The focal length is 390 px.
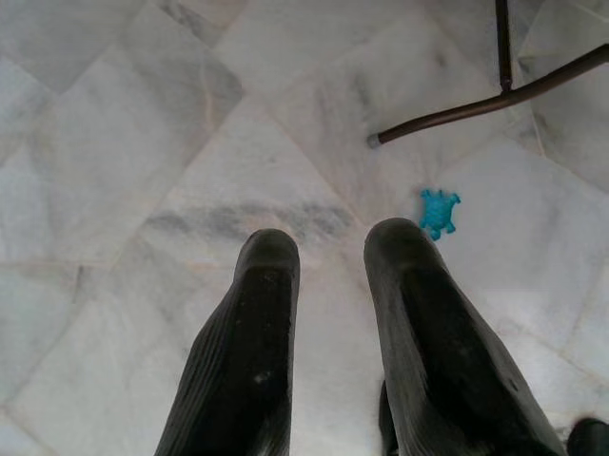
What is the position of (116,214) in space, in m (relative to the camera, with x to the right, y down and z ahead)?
(-0.368, -0.030, 0.738)

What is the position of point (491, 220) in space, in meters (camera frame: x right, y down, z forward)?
(0.328, -0.016, 0.685)

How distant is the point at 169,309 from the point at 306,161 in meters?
0.370

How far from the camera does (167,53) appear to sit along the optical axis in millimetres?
831

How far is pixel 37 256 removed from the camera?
731 mm

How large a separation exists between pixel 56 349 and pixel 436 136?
0.802m

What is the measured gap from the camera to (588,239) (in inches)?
26.50

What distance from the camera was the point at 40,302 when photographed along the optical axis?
0.713 metres

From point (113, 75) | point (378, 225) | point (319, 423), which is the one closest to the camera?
point (378, 225)

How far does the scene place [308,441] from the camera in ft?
2.074

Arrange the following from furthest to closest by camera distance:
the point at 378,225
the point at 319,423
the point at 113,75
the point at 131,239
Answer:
the point at 113,75
the point at 131,239
the point at 319,423
the point at 378,225

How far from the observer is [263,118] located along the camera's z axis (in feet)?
2.482

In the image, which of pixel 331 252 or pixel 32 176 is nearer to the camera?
pixel 331 252

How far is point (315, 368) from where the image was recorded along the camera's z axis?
65.4 centimetres

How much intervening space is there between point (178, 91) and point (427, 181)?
537 mm

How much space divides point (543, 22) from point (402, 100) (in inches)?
14.54

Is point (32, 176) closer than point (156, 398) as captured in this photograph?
No

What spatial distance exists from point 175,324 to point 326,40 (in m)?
0.645

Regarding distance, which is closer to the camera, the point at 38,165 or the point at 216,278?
the point at 216,278

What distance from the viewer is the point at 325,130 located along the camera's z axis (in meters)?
0.740

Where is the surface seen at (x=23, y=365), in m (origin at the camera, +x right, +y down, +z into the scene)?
(-0.514, 0.245, 0.693)

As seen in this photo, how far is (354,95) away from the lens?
759 millimetres

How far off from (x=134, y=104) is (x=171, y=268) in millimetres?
369
